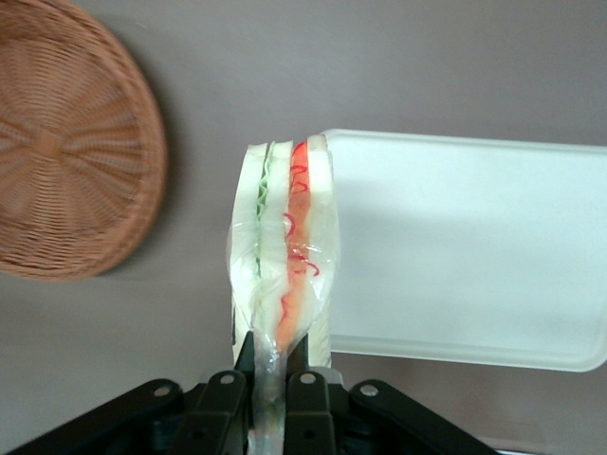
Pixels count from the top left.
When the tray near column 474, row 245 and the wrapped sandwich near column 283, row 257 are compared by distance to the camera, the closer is the wrapped sandwich.
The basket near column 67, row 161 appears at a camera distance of 41 centimeters.
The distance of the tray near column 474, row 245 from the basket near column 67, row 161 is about 47 centimeters.
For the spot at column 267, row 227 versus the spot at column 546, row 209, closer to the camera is the spot at column 267, row 227.
